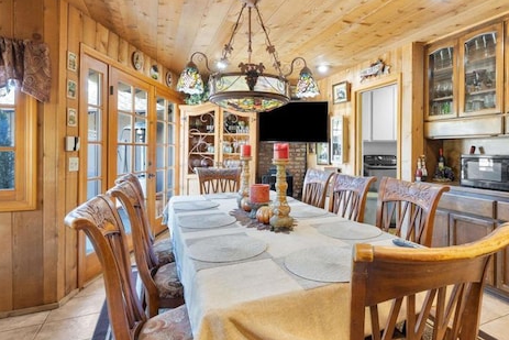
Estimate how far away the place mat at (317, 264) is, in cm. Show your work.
Opposite edges: (283, 261), (351, 265)
Real size: about 27.6 cm
Size in pixels = sqrt((351 - 283)^2 + (265 - 261)^2) = 68 px
Focal length: about 310 px
Distance from the camera = focal length * real size / size in pixels = 310 * 27.6 / 68 = 125.8 cm
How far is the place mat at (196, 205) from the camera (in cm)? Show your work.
Opposite edges: (173, 207), (218, 204)
Real size: about 35.9 cm
Size in pixels = sqrt((218 - 173)^2 + (207 - 204)^2) = 45 px
Distance from the camera = focal length * real size / size in pixels = 310 * 35.9 / 45 = 247.3 cm
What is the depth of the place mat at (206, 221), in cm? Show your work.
Opposite edges: (176, 224), (235, 219)
Real size: about 37.0 cm
Size in pixels = sqrt((235 - 176)^2 + (224 - 219)^2) = 59 px
Distance from the camera = focal length * real size / size in pixels = 310 * 37.0 / 59 = 194.4 cm
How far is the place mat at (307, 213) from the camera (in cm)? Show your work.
Opposite edges: (290, 215), (329, 213)
Real size: about 28.1 cm
Size in pixels = sqrt((329 - 290)^2 + (215 - 213)^2) = 39 px
Distance from the camera = focal length * real size / size in pixels = 310 * 28.1 / 39 = 223.4 cm
